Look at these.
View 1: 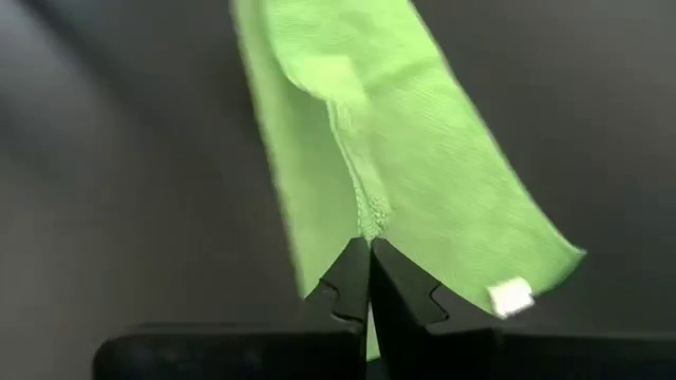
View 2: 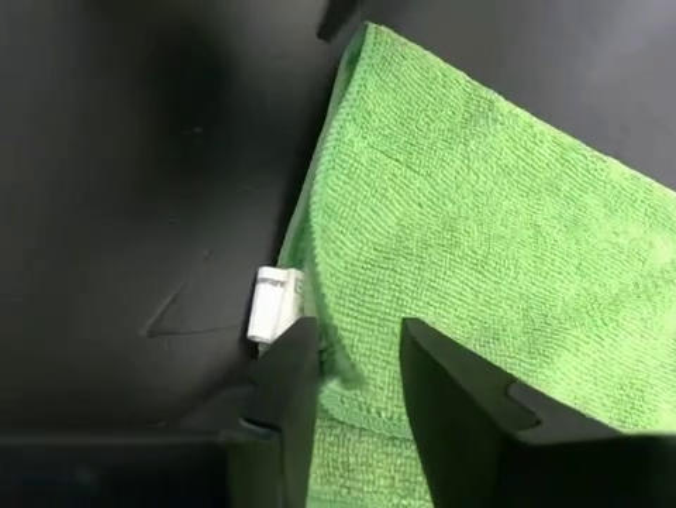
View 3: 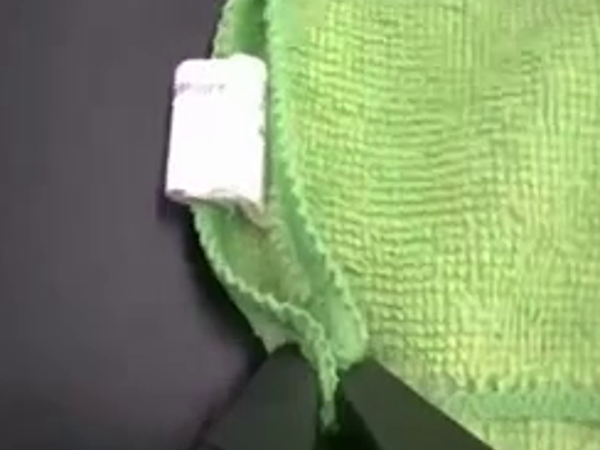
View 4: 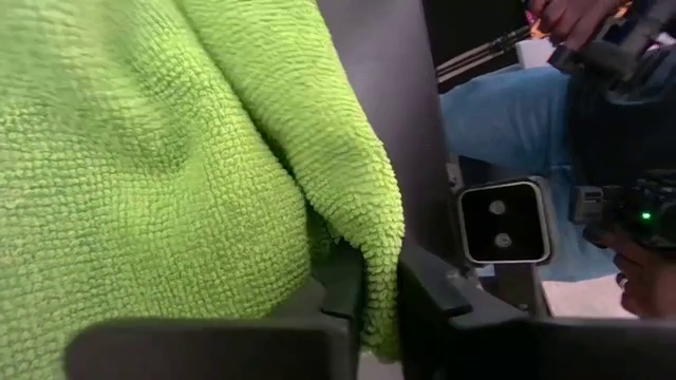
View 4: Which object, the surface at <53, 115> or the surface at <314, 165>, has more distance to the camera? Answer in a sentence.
Depth comparison of the surface at <53, 115> and the surface at <314, 165>: the farther is the surface at <314, 165>.
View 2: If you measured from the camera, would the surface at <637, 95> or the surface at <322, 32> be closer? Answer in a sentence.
Between the surface at <637, 95> and the surface at <322, 32>, the one more in the foreground is the surface at <322, 32>.
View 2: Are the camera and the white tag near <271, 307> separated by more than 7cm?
Yes.
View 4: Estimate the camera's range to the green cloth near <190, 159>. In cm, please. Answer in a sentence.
Measured from the camera, the green cloth near <190, 159> is 8.7cm away.
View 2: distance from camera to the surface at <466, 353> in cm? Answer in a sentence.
The distance from the camera to the surface at <466, 353> is 8.7cm.
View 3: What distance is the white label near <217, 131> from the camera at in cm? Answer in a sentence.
The white label near <217, 131> lies at roughly 11.2cm from the camera.
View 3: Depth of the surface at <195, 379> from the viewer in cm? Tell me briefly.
From the lens, the surface at <195, 379> is about 10.9cm away.
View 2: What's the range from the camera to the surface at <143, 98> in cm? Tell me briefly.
The camera is separated from the surface at <143, 98> by 13.6cm.
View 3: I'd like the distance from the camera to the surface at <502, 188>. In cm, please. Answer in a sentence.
From where the picture was taken, the surface at <502, 188> is about 12.0cm away.
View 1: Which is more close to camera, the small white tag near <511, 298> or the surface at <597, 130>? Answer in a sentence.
Between the small white tag near <511, 298> and the surface at <597, 130>, the one that comes first in depth is the small white tag near <511, 298>.
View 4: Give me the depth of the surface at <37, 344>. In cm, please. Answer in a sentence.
The camera's distance to the surface at <37, 344> comes out to 6.4cm.
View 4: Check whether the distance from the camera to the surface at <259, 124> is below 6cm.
No.
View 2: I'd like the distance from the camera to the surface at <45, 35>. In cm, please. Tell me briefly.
From the lens, the surface at <45, 35> is about 12.9cm away.
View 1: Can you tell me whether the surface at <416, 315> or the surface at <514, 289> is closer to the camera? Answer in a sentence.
Between the surface at <416, 315> and the surface at <514, 289>, the one that comes first in depth is the surface at <416, 315>.
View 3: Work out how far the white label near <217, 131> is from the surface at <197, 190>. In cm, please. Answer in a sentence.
The vector from the white label near <217, 131> to the surface at <197, 190> has a length of 0.9cm.
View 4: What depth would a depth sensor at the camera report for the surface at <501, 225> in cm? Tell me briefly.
The depth of the surface at <501, 225> is 18.6cm.
